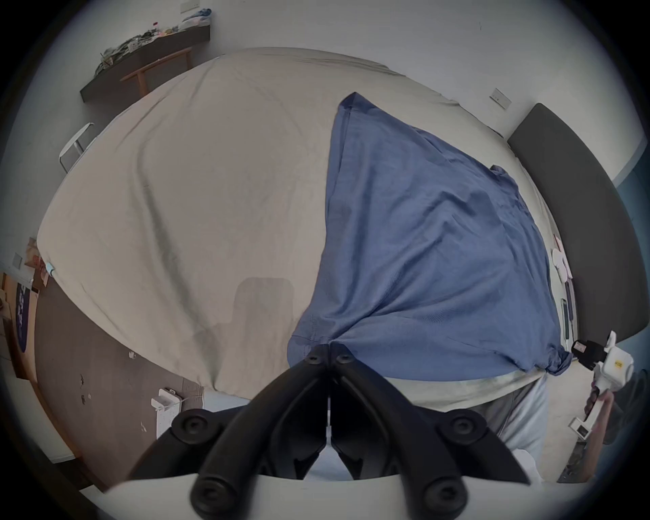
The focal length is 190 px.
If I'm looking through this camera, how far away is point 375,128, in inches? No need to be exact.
Around 13 in.

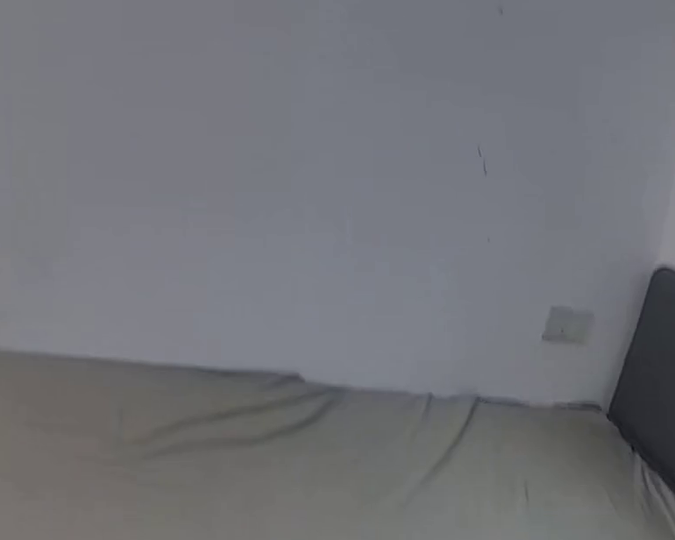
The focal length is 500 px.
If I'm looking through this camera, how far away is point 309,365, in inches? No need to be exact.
Around 54 in.

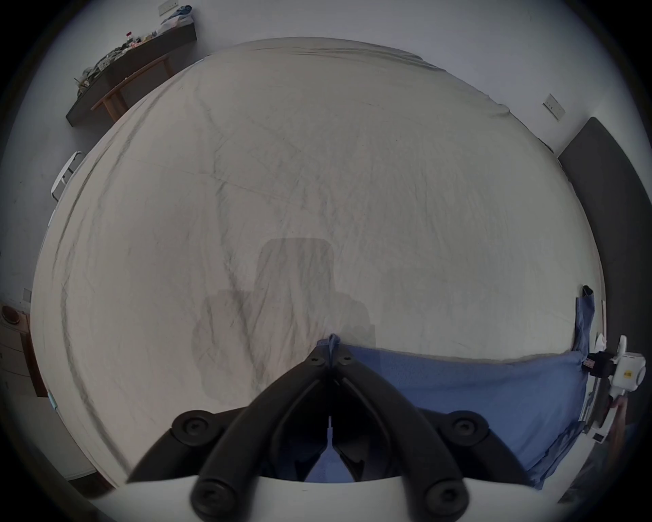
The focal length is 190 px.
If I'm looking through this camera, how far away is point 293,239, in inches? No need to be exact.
Around 5 in.

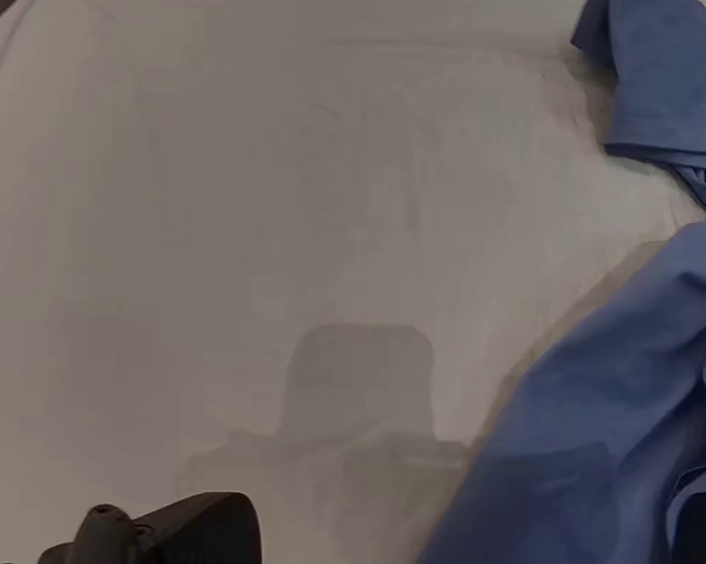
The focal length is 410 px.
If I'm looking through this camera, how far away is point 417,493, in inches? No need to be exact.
Around 5 in.

